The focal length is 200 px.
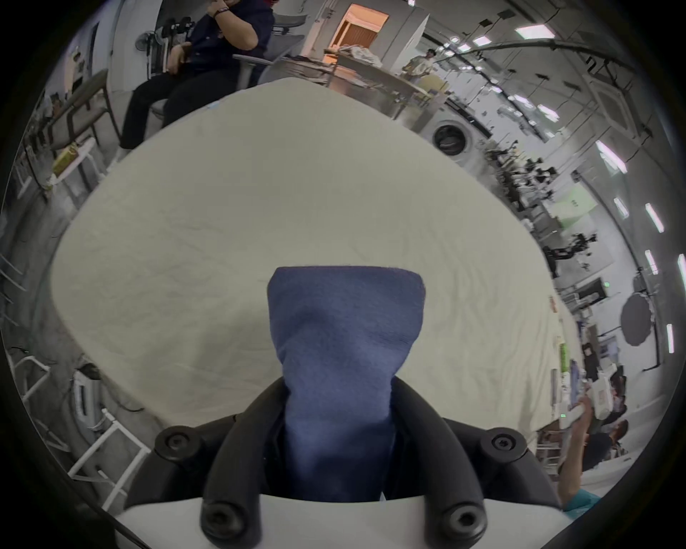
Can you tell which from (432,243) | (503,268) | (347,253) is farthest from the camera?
(503,268)

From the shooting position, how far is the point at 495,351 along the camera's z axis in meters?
0.394

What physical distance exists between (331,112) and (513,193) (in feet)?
16.598

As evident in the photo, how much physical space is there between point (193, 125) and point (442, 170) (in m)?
0.863

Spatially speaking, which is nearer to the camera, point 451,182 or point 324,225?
point 324,225

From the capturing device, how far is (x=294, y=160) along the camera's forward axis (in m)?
0.373

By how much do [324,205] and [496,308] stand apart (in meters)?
0.510

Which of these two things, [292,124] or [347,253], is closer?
[347,253]

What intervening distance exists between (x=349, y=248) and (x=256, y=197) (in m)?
0.178

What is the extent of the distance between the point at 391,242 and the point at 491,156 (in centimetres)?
919.9

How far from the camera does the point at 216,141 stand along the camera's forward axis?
1.034 ft

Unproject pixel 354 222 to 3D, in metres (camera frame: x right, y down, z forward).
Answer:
(0.020, -0.096, 0.359)

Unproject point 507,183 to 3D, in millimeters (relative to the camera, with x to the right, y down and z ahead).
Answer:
(4184, -2347, 3711)

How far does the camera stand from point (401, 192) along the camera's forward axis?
0.471 meters

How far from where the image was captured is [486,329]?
1.313 feet

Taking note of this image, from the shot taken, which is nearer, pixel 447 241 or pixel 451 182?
pixel 447 241

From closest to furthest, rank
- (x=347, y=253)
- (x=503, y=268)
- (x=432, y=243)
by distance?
(x=347, y=253) → (x=432, y=243) → (x=503, y=268)

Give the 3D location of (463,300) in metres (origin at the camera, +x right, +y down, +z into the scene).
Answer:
(0.265, 0.056, 0.397)

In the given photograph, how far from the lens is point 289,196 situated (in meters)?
0.326

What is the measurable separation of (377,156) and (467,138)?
1745mm

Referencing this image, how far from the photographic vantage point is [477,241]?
21.32 inches

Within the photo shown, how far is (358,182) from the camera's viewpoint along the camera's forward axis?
16.48 inches

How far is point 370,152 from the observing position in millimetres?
511
